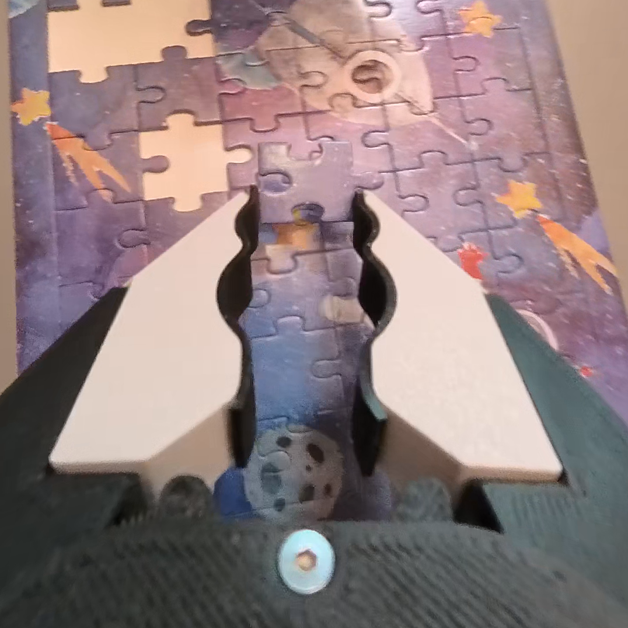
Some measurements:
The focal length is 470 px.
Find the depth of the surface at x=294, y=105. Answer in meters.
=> Approximately 0.169 meters
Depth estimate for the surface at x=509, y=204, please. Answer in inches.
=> Approximately 6.8 inches
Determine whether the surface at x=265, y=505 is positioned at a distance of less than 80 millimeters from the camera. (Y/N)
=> N
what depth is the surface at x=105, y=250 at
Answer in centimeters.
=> Approximately 16.4 centimeters
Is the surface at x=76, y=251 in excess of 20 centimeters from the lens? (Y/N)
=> N
